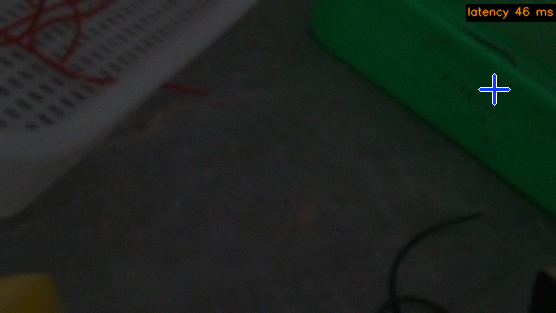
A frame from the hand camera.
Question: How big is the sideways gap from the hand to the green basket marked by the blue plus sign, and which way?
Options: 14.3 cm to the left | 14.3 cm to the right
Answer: 14.3 cm to the right

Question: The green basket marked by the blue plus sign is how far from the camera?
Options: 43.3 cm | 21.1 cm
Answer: 43.3 cm

